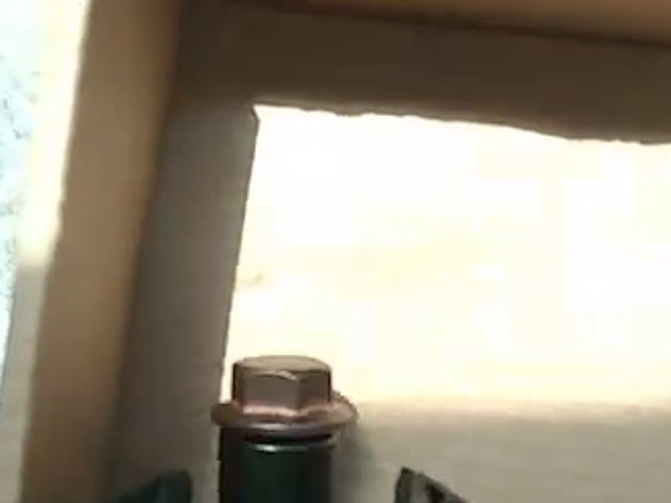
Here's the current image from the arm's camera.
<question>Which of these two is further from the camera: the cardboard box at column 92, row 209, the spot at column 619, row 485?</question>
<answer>The spot at column 619, row 485 lies farther out.</answer>
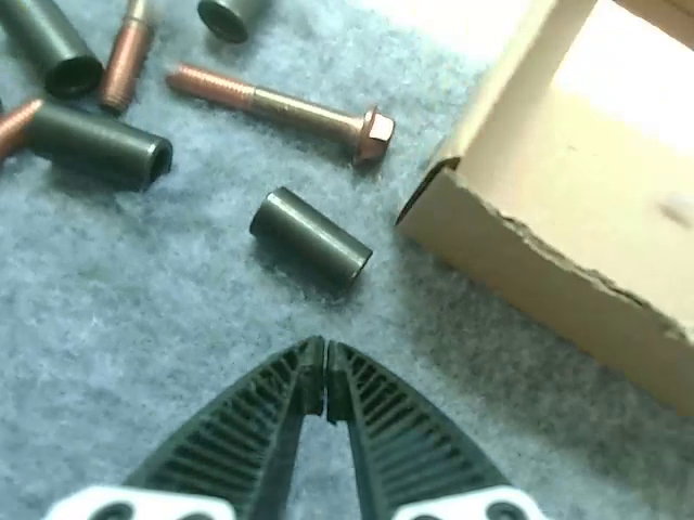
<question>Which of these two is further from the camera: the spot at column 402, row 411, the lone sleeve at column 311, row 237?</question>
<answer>The lone sleeve at column 311, row 237 lies farther out.</answer>
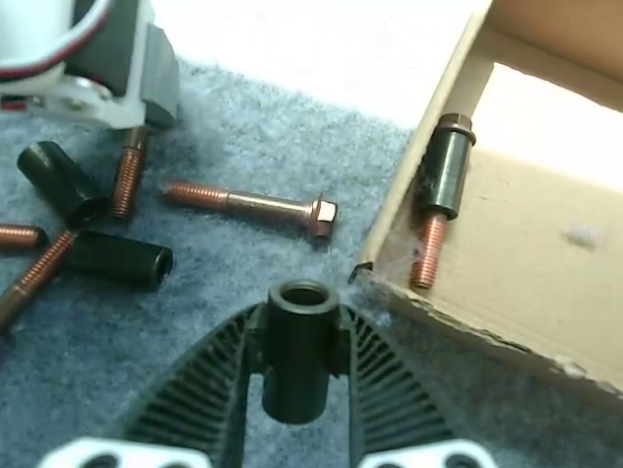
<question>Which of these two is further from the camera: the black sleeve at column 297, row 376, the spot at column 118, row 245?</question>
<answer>The spot at column 118, row 245 lies farther out.</answer>
